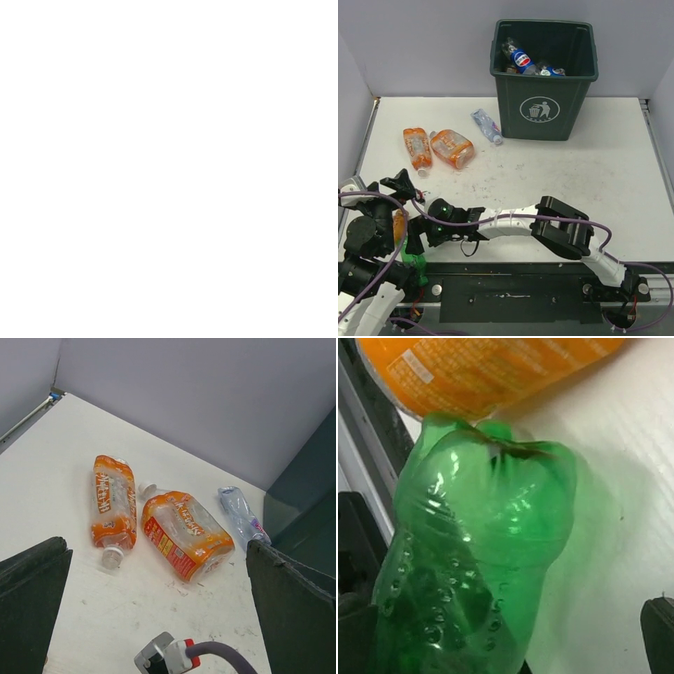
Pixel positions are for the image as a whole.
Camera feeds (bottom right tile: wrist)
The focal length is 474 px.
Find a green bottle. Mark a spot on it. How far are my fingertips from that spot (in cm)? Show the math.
Where the fingertips would meet: at (506, 603), depth ≈ 14.9 cm
Green bottle: at (465, 599), depth ≈ 13.8 cm
Ahead = object depth - fingertip depth = 13.8 - 14.9 = -1.1 cm
Right of the fingertips ≈ -1.2 cm
Down from the fingertips ≈ -0.2 cm
Distance = sqrt(ahead^2 + right^2 + down^2) = sqrt((-1.1)^2 + (-1.2)^2 + (-0.2)^2) = 1.6 cm
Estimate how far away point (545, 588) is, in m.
0.19
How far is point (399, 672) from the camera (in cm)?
14.7
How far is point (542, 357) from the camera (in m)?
0.15
